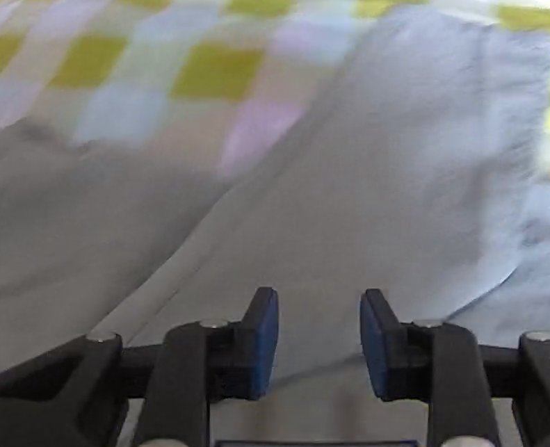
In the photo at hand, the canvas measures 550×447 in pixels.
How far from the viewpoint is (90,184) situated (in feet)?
0.941

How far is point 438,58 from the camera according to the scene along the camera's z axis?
0.325 metres

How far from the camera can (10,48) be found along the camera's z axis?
39.7 cm

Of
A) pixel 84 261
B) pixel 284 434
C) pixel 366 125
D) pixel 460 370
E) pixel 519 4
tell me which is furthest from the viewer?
pixel 519 4

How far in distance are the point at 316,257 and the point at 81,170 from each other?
148 mm

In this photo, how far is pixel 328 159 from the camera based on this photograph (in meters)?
0.290

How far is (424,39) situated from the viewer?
0.340 m

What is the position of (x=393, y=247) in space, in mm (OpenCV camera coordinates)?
(56, 12, 243)

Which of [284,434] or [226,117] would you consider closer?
[284,434]

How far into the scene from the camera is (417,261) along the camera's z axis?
0.235m

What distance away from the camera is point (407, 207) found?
259 millimetres

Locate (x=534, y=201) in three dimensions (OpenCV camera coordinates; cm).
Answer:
(13.5, -1.0, 24.6)

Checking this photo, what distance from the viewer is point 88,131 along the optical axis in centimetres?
32.5

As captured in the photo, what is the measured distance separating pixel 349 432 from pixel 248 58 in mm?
258

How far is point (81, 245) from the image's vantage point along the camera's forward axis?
0.271 m

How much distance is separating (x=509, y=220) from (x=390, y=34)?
180 mm

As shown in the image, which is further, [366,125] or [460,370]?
[366,125]

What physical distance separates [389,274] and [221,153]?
0.125 meters

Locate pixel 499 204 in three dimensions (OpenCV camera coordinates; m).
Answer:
(0.115, -0.009, 0.249)

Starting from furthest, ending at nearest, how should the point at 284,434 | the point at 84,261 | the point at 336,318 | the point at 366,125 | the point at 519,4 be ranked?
1. the point at 519,4
2. the point at 366,125
3. the point at 84,261
4. the point at 336,318
5. the point at 284,434

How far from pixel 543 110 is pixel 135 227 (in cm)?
24.7

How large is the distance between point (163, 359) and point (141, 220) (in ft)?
0.665

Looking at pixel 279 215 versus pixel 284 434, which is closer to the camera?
pixel 284 434
